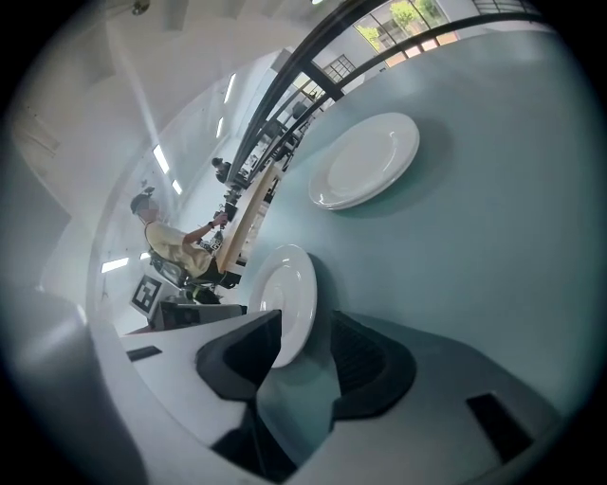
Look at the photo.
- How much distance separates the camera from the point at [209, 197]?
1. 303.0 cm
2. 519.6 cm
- 2.
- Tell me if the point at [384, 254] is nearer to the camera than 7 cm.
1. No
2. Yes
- 1.
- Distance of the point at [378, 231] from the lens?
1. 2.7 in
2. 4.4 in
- 2.
